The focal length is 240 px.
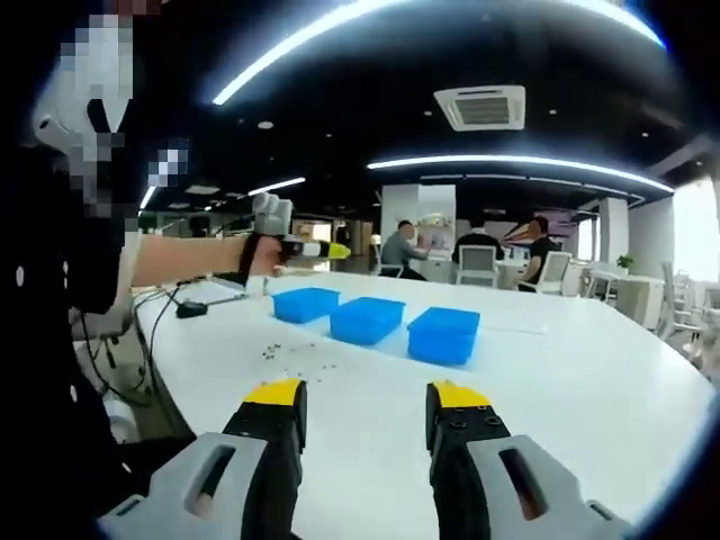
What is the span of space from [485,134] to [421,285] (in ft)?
9.110

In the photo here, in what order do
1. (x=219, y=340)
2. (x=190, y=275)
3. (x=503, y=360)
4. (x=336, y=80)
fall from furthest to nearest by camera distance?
(x=336, y=80)
(x=219, y=340)
(x=503, y=360)
(x=190, y=275)

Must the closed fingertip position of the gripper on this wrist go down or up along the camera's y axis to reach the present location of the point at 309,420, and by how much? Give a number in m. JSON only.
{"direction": "down", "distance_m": 0.112}

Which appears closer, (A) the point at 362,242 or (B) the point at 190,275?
(B) the point at 190,275

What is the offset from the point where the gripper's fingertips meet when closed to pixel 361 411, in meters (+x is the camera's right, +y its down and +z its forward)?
(-0.016, 0.111, 0.123)

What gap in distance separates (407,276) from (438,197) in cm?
193.1

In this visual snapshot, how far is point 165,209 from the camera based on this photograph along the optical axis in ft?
13.084

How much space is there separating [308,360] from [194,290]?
707 mm

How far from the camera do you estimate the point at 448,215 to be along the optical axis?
3970 millimetres

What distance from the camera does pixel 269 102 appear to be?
7.046ft

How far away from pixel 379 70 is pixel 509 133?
1902 millimetres

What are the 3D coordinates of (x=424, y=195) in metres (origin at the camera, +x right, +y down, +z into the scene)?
(1.113, -1.446, 4.206)

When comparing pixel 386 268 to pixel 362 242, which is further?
pixel 362 242

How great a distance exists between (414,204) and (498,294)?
147.48 inches

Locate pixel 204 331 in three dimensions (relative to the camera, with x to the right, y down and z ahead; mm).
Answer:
(-362, 133, 432)

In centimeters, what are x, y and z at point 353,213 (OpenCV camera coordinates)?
(-22.8, -116.6, 459.7)

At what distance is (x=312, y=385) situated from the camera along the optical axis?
0.299 metres

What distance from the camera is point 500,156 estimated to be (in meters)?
3.017

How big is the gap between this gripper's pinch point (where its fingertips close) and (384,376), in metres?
0.231

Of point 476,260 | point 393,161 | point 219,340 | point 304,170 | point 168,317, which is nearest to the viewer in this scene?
point 219,340

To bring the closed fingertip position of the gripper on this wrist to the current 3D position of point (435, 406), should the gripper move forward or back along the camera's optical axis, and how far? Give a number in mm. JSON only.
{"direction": "back", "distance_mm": 42}

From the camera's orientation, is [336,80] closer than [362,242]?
Yes

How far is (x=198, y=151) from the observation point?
3007 millimetres

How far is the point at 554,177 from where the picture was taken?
3361 millimetres

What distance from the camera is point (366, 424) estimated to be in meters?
0.225

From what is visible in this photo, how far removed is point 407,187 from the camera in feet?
14.726

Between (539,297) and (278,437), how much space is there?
43.62 inches
